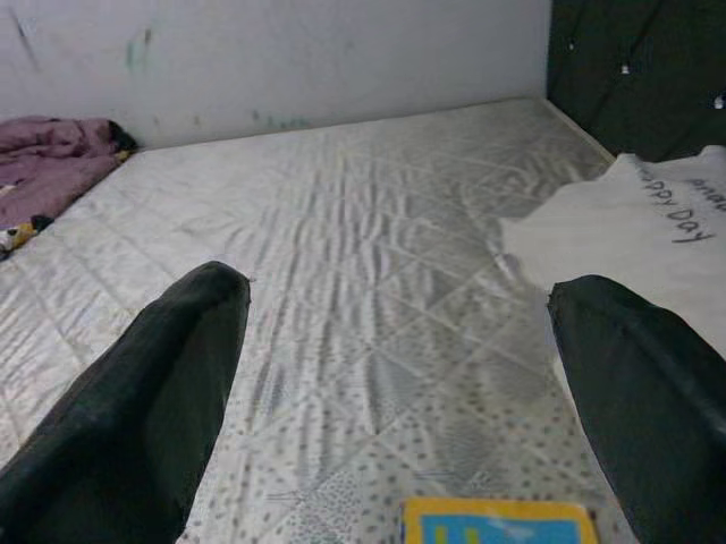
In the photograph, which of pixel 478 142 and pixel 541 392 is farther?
pixel 478 142

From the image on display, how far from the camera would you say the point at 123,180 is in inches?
49.80

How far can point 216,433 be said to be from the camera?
8.6 cm

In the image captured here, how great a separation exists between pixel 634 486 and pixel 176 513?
7.3 centimetres

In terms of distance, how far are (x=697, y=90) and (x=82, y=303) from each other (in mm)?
1042

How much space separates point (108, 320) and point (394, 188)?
590 mm

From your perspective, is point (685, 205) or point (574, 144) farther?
point (574, 144)

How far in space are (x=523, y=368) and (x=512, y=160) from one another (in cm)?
59.1

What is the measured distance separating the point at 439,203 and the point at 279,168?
18.17 inches

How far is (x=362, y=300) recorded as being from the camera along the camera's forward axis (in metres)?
0.700

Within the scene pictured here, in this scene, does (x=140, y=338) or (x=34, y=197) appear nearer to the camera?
(x=140, y=338)

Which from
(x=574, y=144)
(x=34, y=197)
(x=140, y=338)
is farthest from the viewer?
(x=34, y=197)

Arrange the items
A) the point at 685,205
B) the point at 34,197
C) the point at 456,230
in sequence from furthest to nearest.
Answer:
the point at 34,197, the point at 456,230, the point at 685,205

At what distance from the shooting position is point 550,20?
119.1 centimetres

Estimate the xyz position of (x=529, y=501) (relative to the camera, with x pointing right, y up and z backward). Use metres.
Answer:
(0.155, -0.217, -0.430)

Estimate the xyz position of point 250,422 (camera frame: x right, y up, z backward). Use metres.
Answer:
(-0.133, -0.181, -0.546)

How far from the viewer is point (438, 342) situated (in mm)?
611

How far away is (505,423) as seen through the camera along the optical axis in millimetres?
502

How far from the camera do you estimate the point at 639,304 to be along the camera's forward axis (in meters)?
0.081

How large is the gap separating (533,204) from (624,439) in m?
0.836

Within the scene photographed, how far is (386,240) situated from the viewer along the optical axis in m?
0.823

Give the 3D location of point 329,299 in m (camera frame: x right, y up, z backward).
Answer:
(-0.051, -0.048, -0.710)

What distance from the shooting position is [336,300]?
708 mm
